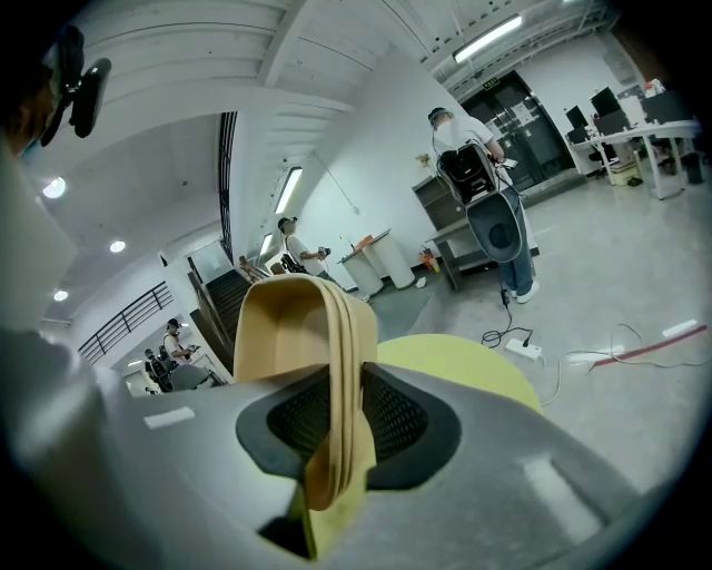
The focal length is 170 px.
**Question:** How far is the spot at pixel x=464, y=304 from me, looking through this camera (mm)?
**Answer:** Roughly 859 mm.

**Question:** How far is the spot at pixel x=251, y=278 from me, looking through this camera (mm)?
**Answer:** Roughly 2180 mm.

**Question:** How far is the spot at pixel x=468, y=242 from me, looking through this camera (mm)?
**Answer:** Roughly 953 mm.

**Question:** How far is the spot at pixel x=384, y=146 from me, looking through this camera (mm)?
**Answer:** Roughly 957 mm.

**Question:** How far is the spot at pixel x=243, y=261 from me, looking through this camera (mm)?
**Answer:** Roughly 2159 mm.

